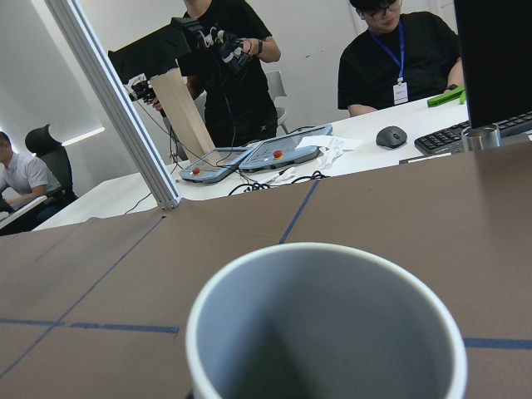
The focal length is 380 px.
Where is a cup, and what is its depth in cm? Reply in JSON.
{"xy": [317, 320], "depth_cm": 16.2}
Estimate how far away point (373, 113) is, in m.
1.344
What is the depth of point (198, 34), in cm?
141.9
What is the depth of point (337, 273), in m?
0.152
